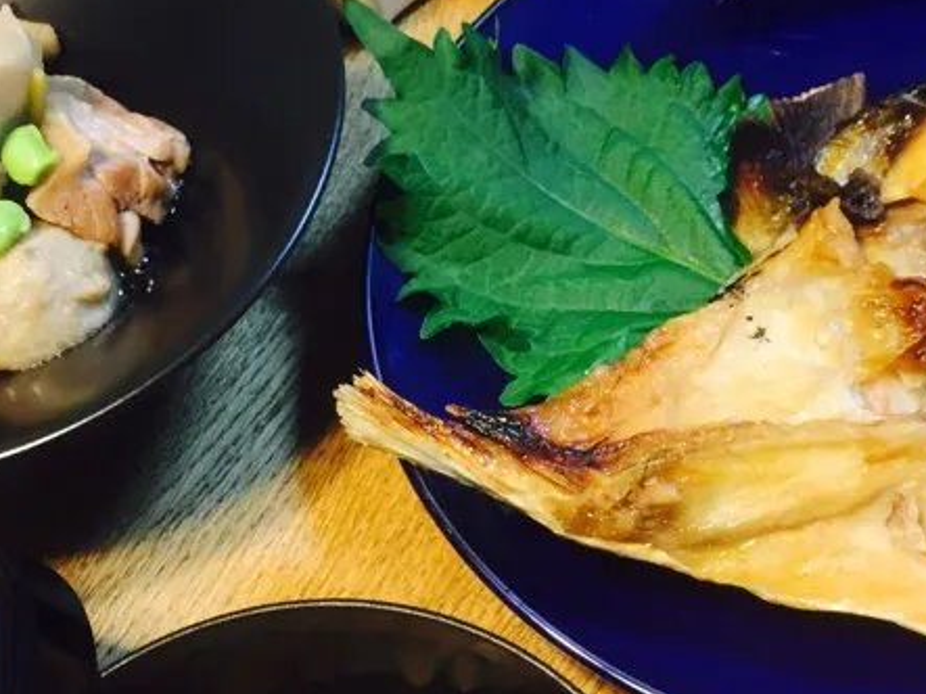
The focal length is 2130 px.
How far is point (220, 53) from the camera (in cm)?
41.8
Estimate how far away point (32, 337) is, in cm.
39.1
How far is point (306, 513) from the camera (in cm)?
39.4
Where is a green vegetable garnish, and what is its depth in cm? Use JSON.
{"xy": [550, 195], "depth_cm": 40.9}
